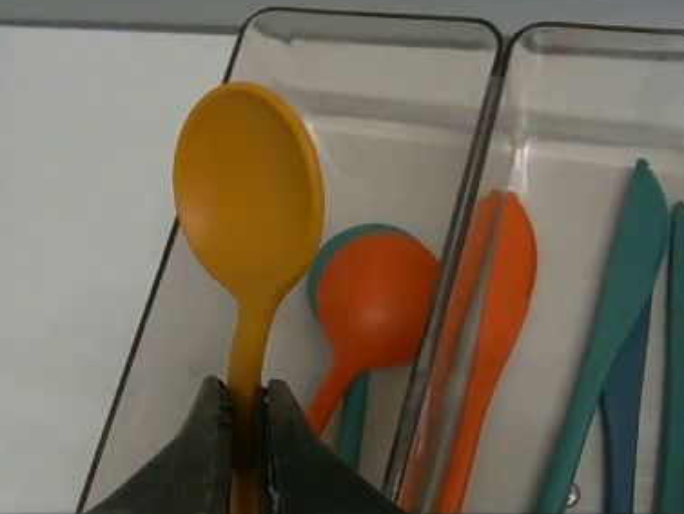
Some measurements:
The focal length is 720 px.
Range to the surface at (307, 438)? [centimeters] Round it. Leave out the unit. 11
Work out whether the surface at (356, 126) or the surface at (652, 86) is the more distant one. surface at (356, 126)
What's the camera depth reading for the surface at (118, 284)? [centimeters] Round it. Leave out the unit. 27
Estimate the distance between the camera and the surface at (563, 373). [centimeters] Round it. Leave out the unit. 22
How much distance lies between the surface at (118, 284) and the surface at (563, 373), point to point? [centimeters] Round it. Leave out the unit. 16
What's the camera's distance to the surface at (118, 160)? [centimeters] Round it. Leave out the unit. 29
Give me the depth of the surface at (8, 218). [centimeters] Round it. Leave out the unit. 29
